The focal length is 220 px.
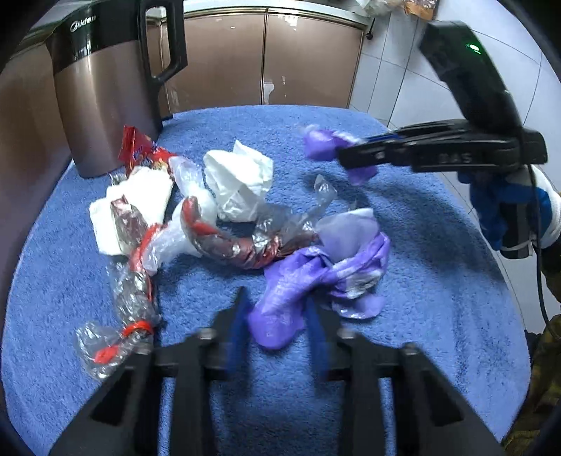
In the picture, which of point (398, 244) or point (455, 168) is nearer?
point (455, 168)

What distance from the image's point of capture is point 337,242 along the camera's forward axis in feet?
0.405

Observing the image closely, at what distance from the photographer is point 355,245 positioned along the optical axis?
12.0cm

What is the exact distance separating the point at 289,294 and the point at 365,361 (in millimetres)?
56

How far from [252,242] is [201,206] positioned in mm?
45

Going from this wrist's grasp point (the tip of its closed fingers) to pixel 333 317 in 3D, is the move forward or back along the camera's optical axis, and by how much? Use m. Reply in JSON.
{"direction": "back", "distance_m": 0.036}

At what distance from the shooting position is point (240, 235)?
15.9cm

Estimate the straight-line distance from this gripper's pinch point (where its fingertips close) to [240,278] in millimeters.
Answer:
27

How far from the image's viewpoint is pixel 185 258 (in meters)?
0.144

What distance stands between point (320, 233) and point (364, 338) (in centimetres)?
6.8

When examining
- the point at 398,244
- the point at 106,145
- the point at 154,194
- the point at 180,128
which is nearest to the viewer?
the point at 154,194

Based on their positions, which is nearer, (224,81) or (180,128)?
(180,128)

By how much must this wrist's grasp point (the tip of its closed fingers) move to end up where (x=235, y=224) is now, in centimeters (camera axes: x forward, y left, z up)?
(3.5, 3.3, 4.4)

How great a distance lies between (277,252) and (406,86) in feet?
3.292

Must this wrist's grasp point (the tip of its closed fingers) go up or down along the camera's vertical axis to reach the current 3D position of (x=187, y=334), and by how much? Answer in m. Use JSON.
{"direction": "down", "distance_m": 0.025}

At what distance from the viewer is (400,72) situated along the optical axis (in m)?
0.613

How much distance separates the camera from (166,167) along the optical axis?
158mm

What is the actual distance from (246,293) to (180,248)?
0.051 meters

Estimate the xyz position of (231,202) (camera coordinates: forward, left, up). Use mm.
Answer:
(138, 30, 21)

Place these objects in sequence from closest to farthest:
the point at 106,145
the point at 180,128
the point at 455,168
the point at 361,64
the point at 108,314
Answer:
the point at 455,168
the point at 108,314
the point at 106,145
the point at 180,128
the point at 361,64

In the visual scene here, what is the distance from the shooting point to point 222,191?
13.5 cm

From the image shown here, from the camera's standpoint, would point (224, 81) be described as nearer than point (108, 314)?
No

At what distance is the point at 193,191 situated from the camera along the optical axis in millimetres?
148

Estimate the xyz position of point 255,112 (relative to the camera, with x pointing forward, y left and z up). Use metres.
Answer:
(0.318, 0.037, 0.208)

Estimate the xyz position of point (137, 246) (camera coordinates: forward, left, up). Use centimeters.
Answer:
(11.7, 9.0, -0.7)

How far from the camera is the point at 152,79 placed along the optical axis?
0.647 ft

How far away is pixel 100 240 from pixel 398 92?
1.107 m
